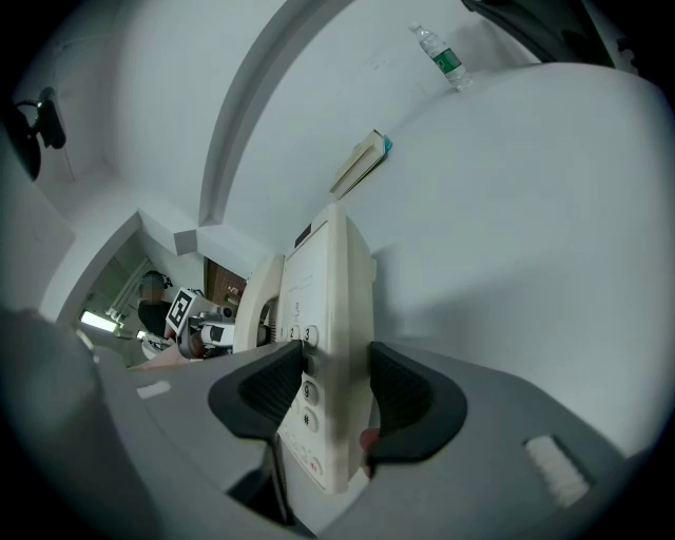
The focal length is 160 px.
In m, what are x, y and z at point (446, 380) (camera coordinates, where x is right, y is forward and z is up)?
(0.041, 0.046, -0.043)

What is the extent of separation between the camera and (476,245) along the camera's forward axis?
104 millimetres

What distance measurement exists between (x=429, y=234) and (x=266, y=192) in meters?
1.084

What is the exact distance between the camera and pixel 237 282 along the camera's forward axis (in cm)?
195.6

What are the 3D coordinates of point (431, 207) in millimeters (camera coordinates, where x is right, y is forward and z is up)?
(110, 166, 71)

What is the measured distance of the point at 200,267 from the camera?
1.709 m

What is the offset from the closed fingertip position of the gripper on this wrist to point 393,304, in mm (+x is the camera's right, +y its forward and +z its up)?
(60, 39, 18)

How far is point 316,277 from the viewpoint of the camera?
10.4cm

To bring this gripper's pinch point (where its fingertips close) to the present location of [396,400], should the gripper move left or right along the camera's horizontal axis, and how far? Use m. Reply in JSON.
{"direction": "right", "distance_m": 0.036}

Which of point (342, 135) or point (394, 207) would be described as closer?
point (394, 207)

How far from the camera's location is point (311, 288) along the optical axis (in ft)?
0.344

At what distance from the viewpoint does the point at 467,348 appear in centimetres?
7.8

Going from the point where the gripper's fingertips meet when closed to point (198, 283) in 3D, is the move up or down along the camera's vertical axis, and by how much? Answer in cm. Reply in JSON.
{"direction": "down", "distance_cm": 19.9}

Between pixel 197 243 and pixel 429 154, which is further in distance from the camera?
pixel 197 243

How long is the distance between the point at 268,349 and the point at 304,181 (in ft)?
3.165

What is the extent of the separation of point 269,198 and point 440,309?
1.142 meters

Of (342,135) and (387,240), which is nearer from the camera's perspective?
(387,240)

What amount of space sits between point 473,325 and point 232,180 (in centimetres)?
132.6

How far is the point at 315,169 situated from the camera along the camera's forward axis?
79.1cm

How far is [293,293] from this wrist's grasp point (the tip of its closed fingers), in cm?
4.4

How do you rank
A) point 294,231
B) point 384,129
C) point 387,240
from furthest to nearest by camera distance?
point 294,231 > point 384,129 > point 387,240

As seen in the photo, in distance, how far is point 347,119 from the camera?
58.0cm

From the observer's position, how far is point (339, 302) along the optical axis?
9.3 centimetres

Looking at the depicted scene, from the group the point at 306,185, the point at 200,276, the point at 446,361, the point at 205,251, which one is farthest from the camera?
the point at 200,276

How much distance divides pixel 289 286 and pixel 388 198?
22.9cm

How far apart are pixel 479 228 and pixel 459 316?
77mm

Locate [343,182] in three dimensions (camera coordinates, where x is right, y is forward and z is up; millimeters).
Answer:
(15, 462, 263)
